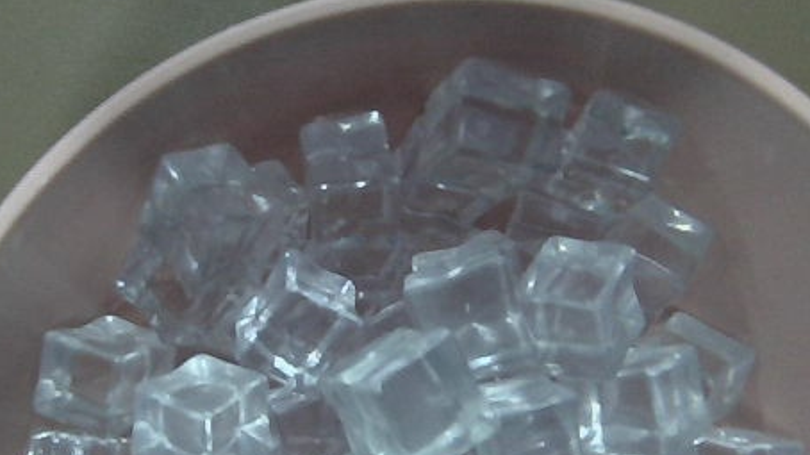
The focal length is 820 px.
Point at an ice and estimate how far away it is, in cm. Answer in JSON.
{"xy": [93, 363], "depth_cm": 18.2}
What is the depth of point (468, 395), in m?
0.159
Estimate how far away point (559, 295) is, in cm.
17.6
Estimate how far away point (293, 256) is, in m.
0.186
